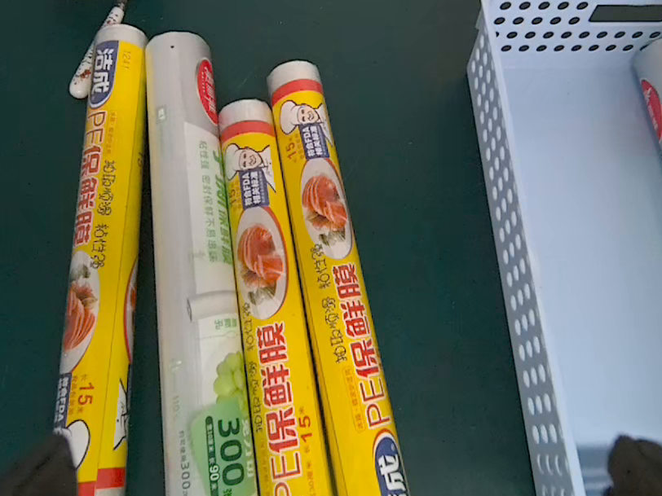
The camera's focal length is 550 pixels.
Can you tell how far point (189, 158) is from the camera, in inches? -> 14 inches
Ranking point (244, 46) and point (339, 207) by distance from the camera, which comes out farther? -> point (244, 46)
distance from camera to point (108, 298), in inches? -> 14 inches
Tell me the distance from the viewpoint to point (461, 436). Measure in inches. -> 14 inches
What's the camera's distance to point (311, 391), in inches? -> 13 inches
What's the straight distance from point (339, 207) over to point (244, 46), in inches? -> 7 inches
